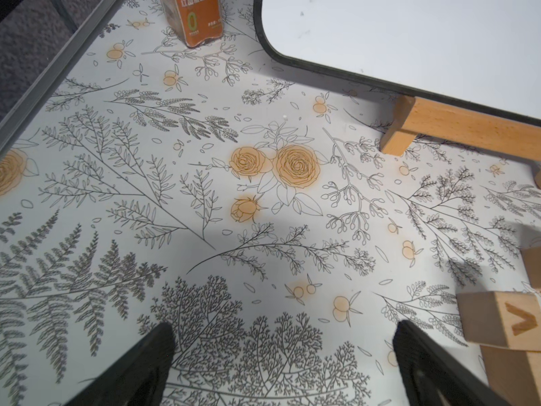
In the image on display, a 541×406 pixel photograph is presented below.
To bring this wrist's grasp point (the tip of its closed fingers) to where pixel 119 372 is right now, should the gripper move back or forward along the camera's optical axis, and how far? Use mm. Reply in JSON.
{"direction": "back", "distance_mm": 22}

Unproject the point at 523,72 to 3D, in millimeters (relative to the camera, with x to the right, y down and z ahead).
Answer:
(172, -83, 145)

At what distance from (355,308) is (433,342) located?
0.265ft

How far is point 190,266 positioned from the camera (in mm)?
156

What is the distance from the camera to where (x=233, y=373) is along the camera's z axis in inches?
5.36

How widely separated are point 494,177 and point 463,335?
5.72 inches

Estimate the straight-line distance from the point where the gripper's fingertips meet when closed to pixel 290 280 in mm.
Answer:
63

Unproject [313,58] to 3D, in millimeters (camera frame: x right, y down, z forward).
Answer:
(31, -95, 158)

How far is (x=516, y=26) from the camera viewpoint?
0.131 m

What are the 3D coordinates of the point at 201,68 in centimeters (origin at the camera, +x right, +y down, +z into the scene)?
(-6.6, -12.1, 22.1)

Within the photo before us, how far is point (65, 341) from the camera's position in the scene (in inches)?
5.36

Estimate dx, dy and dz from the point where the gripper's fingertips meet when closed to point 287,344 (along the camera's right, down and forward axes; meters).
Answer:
(0.006, 0.033, 0.048)

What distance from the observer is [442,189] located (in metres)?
0.196

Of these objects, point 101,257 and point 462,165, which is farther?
point 462,165

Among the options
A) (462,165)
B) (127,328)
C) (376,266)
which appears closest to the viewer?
(127,328)

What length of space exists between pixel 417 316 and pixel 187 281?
0.159 meters

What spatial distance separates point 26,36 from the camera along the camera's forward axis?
9.60 inches

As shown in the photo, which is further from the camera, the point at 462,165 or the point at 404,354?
the point at 462,165

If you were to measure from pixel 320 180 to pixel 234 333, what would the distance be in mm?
122

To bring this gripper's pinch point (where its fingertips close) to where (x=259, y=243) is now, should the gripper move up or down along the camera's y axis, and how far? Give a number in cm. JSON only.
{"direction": "up", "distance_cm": 2.3}

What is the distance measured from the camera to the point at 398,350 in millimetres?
90

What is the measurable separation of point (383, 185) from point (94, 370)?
0.749 feet

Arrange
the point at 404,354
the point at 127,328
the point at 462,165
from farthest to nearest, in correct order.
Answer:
the point at 462,165 > the point at 127,328 > the point at 404,354

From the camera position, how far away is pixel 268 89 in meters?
0.219

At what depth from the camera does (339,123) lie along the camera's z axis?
21.2cm
